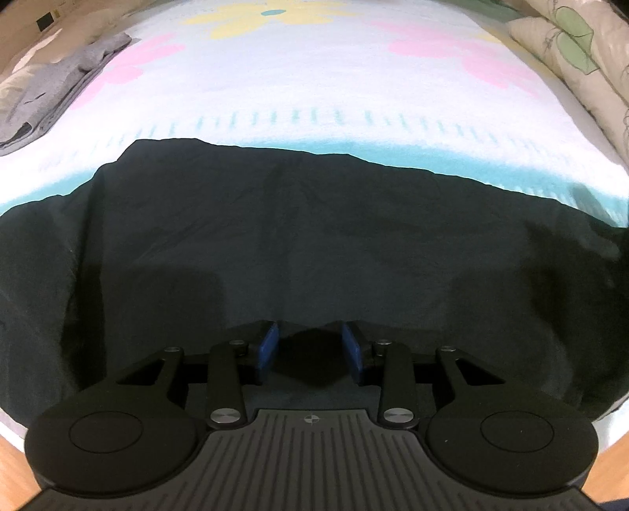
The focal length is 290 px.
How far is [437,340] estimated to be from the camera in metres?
0.15

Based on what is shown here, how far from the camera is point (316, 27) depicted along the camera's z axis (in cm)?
34.8

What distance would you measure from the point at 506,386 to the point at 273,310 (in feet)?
0.39

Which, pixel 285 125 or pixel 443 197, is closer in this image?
pixel 443 197

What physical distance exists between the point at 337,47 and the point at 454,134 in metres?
0.21

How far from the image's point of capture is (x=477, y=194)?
0.626 ft

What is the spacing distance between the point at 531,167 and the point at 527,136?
6.0 centimetres

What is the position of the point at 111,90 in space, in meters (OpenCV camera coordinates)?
(-0.292, -0.247, 0.288)

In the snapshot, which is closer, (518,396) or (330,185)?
(518,396)

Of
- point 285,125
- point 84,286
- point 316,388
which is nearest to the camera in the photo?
point 316,388

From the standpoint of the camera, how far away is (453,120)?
0.792ft

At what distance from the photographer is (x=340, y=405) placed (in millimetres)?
129

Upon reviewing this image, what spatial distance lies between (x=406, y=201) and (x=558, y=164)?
0.731 ft

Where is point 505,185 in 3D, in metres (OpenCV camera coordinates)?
(0.161, -0.066, 0.204)

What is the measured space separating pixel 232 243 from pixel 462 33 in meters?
0.60

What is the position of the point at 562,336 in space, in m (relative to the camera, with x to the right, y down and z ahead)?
(0.170, 0.050, 0.143)

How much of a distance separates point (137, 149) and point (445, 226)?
0.823ft

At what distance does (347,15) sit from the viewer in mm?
384

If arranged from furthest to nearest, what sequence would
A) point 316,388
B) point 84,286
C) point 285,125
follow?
point 285,125 → point 84,286 → point 316,388

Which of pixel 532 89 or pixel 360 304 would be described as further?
pixel 532 89

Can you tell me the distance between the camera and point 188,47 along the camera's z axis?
33.0 centimetres

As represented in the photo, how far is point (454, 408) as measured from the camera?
2.37 inches

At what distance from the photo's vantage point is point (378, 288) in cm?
16.1
